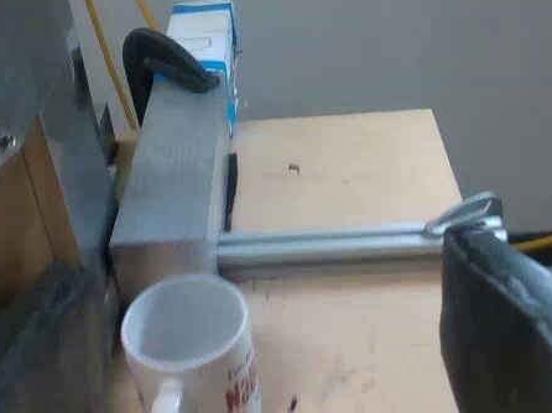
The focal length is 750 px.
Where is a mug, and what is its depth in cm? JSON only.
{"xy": [186, 340], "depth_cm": 53.7}
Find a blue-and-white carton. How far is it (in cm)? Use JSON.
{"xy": [206, 55], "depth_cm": 80.5}
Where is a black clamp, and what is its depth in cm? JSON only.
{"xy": [168, 61], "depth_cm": 76.8}
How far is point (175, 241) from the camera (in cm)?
58.0
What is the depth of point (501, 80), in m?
1.451
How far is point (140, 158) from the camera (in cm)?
68.1
